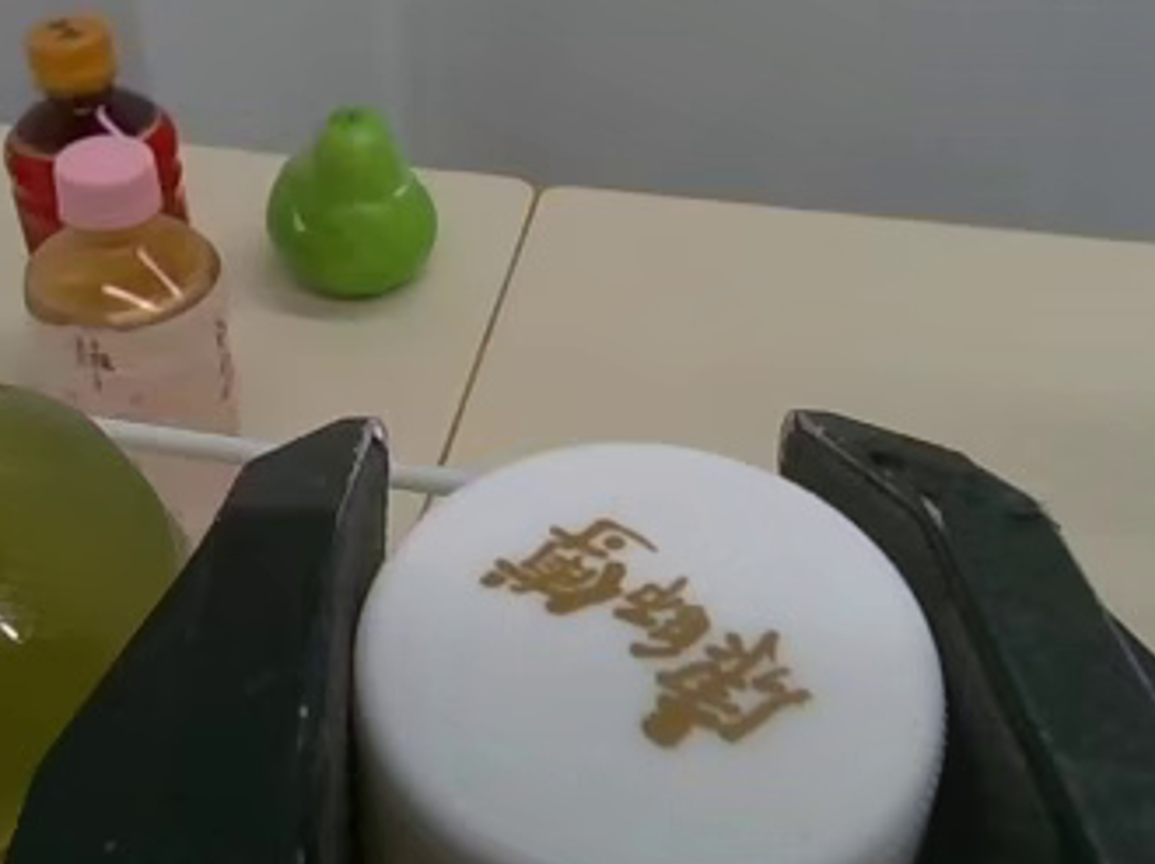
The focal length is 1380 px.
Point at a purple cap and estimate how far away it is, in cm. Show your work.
Position in the image: (103, 176)
Edges: (57, 183), (159, 183)
Size in the image = 159 - 57 = 102 px
Real size ≈ 2.9 cm
Distance from the camera = focal length * real size / size in the image = 1380 * 2.9 / 102 = 39.2 cm
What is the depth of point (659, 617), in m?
0.074
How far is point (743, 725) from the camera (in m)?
0.068
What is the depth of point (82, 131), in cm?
46.3
